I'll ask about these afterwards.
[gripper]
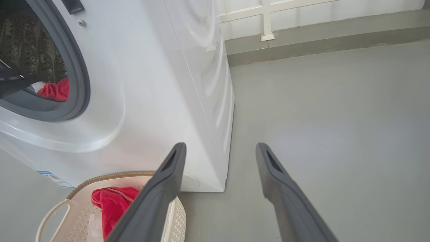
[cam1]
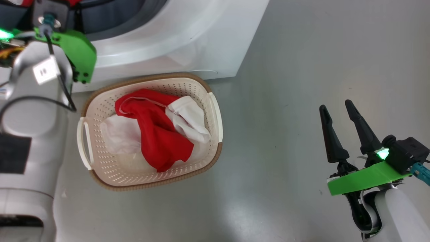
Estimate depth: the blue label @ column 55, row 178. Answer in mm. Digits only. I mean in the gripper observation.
560
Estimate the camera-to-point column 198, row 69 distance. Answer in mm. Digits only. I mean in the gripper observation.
343
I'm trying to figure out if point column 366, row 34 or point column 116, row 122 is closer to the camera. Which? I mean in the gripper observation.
point column 116, row 122
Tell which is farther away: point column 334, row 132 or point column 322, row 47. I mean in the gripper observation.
point column 322, row 47
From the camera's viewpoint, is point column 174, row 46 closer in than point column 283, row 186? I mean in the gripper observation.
No.
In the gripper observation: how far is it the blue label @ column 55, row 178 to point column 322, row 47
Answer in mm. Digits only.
1299
